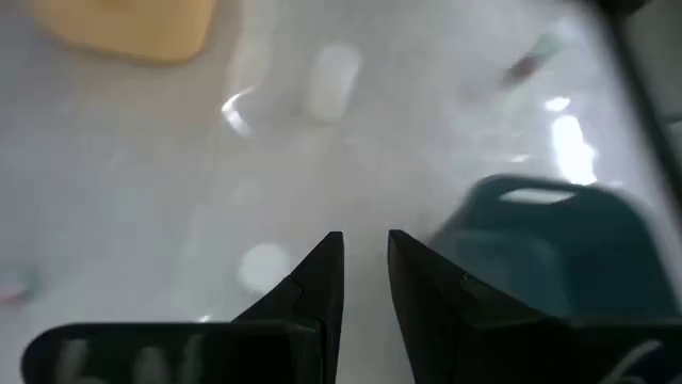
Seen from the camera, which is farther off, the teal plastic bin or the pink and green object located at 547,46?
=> pink and green object
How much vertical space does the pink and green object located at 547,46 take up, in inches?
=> 1.8
